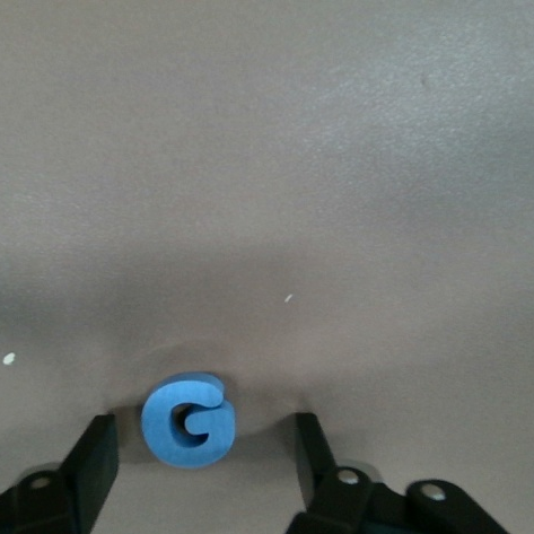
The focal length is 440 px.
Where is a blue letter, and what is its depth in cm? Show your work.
Location: (193, 445)
Edge pixels: (187, 373), (187, 467)
Apparent size = 467 - 373 = 94 px
Actual size ≈ 3.2 cm
Depth = focal length · actual size / apparent size = 440 · 3.2 / 94 = 15.0 cm
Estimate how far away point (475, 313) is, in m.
0.14
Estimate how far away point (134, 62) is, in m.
0.14
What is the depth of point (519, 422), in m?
0.15
